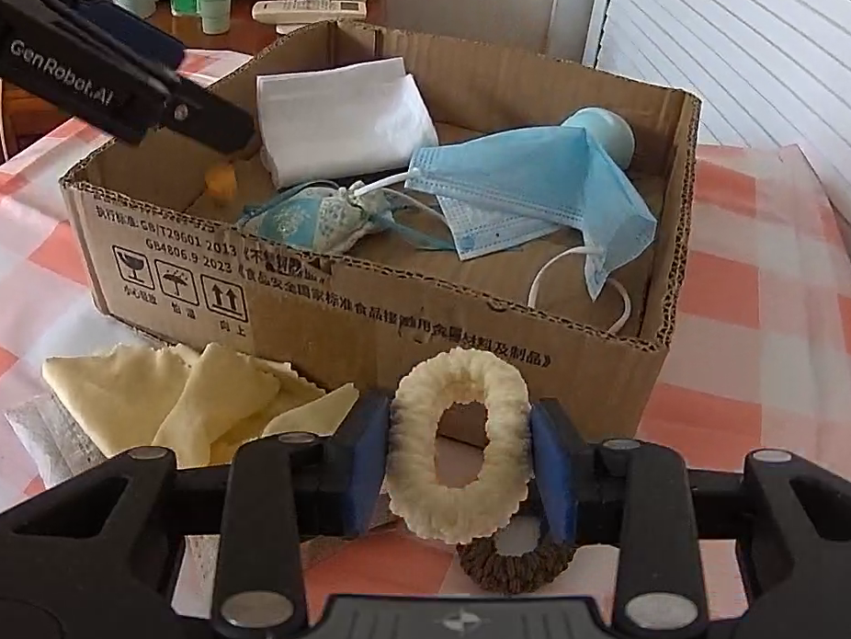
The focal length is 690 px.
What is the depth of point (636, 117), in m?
0.425
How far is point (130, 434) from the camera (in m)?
0.230
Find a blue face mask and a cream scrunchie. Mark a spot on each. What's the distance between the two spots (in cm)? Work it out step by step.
Blue face mask: pixel (507, 188), depth ≈ 34.5 cm
Cream scrunchie: pixel (461, 375), depth ≈ 15.3 cm
Difference across the image ≈ 6.4 cm
Depth difference = 34.5 - 15.3 = 19.2 cm
Straight-line distance = √(difference across the image² + depth difference²) = √(6.4² + 19.2²) = 20.2 cm
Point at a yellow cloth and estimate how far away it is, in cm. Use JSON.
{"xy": [196, 404], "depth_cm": 23.7}
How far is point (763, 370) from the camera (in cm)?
31.5
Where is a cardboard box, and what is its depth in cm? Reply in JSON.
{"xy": [170, 267], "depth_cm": 26.1}
